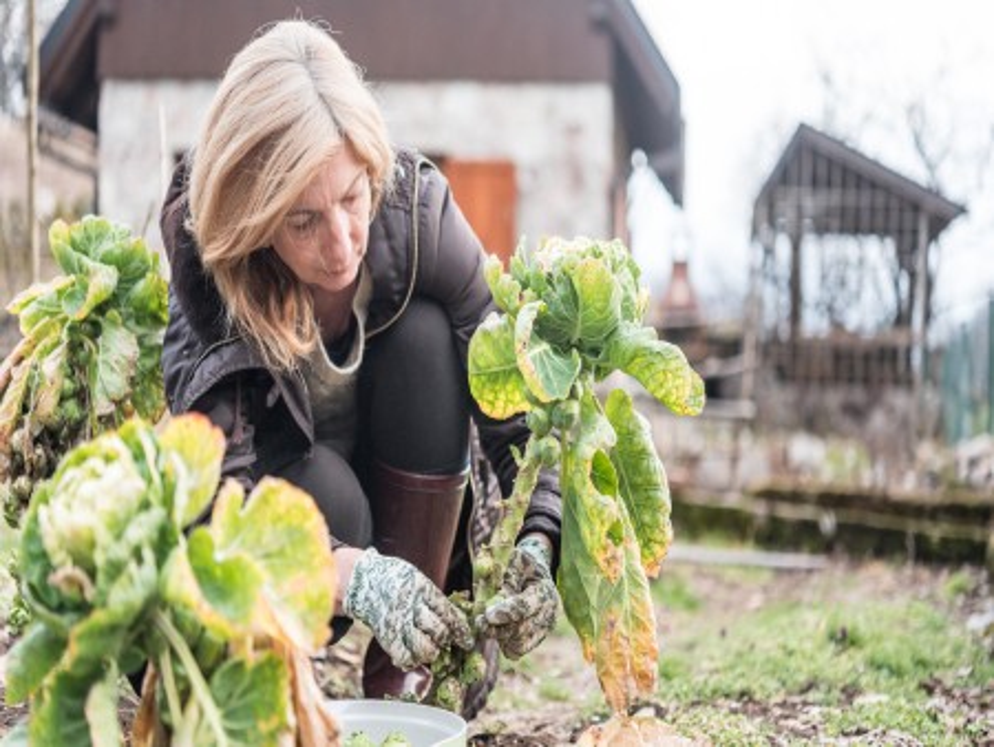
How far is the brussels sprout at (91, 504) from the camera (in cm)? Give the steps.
Edges: (117, 434), (53, 567)
True size: about 15.5 cm
Apparent size = sqrt((117 - 53)^2 + (567 - 434)^2) = 148 px
Focal length: about 1330 px
Depth = focal length * true size / apparent size = 1330 * 15.5 / 148 = 139.3 cm
